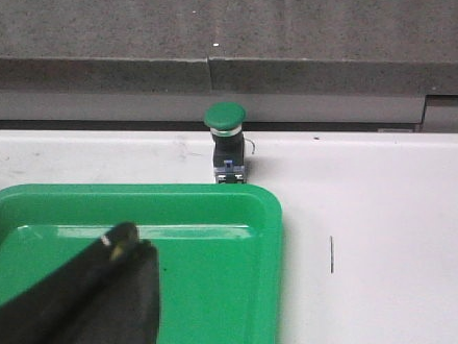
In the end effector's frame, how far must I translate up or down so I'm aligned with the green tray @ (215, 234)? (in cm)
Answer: Down: 18.4 cm
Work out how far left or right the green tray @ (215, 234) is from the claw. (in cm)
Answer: Left: 8.4 cm
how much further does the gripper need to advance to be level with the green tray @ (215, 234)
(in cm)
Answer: 28.6 cm
